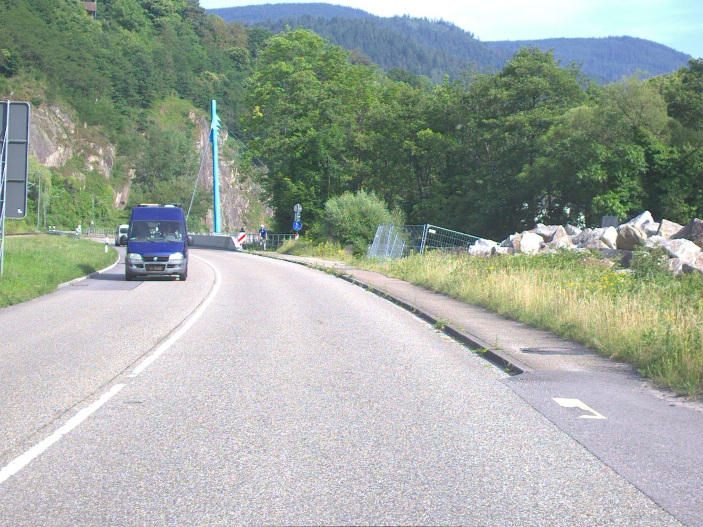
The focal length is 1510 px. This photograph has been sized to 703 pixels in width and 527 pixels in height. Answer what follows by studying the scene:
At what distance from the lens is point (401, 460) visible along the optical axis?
34.4 ft

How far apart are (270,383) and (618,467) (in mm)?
6195

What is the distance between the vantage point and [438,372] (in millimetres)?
17300

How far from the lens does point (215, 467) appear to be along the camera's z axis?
10.1 metres

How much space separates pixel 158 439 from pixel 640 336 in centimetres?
789

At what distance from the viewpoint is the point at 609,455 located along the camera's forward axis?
35.4 feet

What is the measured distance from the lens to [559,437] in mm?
11665

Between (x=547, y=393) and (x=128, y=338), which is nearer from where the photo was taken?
(x=547, y=393)

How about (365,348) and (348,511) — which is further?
(365,348)

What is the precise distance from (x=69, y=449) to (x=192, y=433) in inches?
50.7

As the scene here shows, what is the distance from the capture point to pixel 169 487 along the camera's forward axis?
9336 mm

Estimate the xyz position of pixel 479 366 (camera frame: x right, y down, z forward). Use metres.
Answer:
(1.52, 1.22, 17.88)

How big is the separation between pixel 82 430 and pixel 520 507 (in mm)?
4635

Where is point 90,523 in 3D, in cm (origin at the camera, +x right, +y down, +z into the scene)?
(-142, 140, 819)

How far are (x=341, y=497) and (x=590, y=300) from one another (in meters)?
14.3

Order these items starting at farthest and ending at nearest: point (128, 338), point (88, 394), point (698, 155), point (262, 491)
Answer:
point (698, 155), point (128, 338), point (88, 394), point (262, 491)

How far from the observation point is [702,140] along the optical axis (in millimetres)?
74801

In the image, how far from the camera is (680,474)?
33.1 ft

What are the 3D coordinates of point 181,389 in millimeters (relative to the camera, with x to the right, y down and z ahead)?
(-1720, 1267, 15232)

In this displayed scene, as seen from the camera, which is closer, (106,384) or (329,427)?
(329,427)

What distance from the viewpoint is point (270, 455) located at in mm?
10709

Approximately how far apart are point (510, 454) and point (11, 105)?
3103 cm

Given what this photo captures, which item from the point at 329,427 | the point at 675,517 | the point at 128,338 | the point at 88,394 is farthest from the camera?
the point at 128,338
